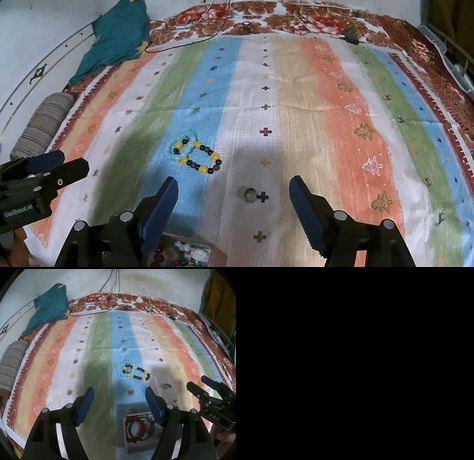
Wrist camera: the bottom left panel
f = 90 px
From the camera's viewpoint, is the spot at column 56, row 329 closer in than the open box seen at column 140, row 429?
No.
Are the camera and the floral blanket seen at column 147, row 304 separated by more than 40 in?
No.
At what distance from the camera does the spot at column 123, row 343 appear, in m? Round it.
0.38 m.
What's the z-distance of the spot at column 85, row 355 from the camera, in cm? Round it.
33 cm.
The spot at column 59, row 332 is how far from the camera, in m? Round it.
0.41 m.
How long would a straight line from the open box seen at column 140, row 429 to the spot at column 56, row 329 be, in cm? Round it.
65 cm.
